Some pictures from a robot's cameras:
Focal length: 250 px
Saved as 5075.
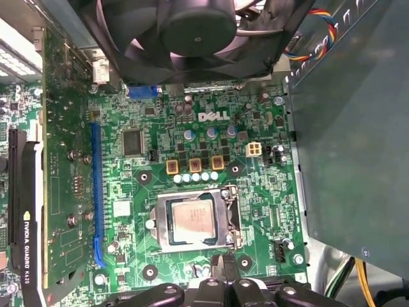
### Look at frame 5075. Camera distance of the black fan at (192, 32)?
11.7 centimeters.

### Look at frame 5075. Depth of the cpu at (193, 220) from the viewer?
19.8 centimeters.

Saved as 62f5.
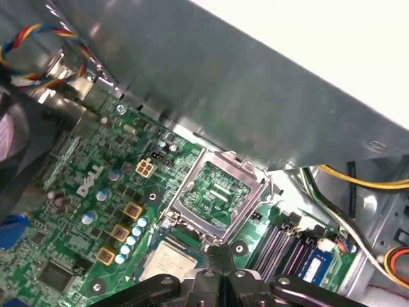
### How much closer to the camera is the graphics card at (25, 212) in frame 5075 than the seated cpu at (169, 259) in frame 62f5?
4.5 centimeters.

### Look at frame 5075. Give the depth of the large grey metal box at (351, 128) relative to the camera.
14.5 centimeters.

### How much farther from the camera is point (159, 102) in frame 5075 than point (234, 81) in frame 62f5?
13.5 centimeters.

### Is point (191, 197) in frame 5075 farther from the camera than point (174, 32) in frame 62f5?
Yes.

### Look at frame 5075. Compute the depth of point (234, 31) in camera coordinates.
11.8 centimeters.

